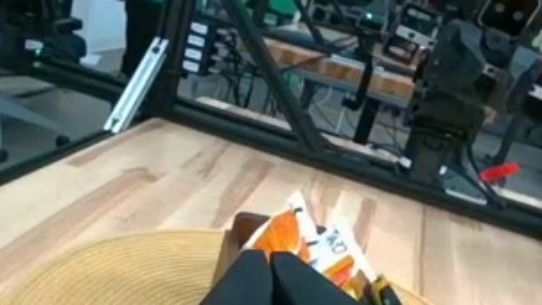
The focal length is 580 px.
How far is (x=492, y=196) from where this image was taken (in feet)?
2.48

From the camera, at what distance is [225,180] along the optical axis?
25.75 inches

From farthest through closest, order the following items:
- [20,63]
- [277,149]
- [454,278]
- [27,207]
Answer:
[20,63], [277,149], [454,278], [27,207]

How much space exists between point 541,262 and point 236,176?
348 millimetres

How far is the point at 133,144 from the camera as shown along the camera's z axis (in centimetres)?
69.0

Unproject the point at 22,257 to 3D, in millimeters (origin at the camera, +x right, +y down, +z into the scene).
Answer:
(-182, 77, 409)

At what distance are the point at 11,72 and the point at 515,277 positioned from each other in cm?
74.8

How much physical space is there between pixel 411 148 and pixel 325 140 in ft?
0.37

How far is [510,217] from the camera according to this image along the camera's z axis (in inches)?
28.91

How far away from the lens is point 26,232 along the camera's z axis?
442 millimetres

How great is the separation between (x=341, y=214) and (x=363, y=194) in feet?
0.28

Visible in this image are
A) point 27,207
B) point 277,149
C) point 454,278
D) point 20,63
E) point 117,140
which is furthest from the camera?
point 20,63

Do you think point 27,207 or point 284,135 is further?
point 284,135

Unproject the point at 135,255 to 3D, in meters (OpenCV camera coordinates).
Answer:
(-0.107, 0.082, 0.450)

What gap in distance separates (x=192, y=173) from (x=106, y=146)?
10.8 cm

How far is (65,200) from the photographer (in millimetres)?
513

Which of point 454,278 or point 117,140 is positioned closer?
point 454,278

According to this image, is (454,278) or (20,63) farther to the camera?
(20,63)

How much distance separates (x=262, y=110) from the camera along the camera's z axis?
88.3 cm

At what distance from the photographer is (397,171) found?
778mm

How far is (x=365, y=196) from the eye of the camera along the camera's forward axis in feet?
2.35

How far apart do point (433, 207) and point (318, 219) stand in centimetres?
20.1

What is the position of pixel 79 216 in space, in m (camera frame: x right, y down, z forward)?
(-0.165, 0.055, 0.490)
